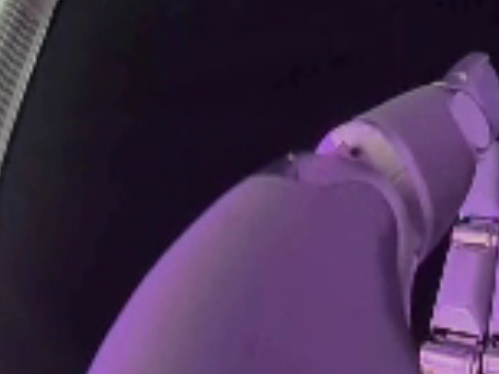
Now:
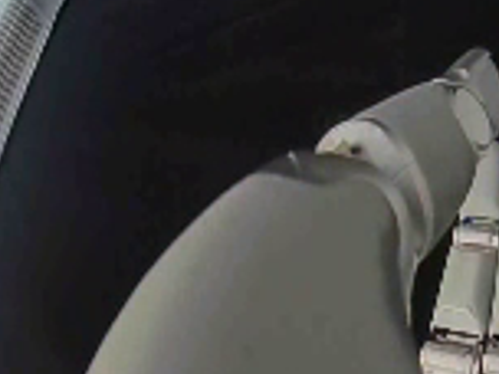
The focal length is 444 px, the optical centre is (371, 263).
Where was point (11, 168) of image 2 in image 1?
[15, 167]
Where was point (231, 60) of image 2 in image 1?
[231, 38]
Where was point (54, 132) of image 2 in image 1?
[56, 127]
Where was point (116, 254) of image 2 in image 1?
[125, 238]
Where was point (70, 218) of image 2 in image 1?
[77, 208]
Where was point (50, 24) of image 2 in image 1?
[47, 22]
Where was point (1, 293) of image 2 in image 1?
[11, 290]
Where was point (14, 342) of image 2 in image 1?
[27, 336]
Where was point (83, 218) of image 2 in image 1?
[90, 206]
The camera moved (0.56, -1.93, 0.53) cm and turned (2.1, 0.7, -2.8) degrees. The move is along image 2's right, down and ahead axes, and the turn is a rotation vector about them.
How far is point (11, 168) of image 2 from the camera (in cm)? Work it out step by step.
In image 1: (15, 167)
Lens distortion: too large to triangulate
Estimated depth ≈ 103.9 cm
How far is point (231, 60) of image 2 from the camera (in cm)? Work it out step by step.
In image 1: (231, 38)
Lens distortion: too large to triangulate
Estimated depth ≈ 77.6 cm
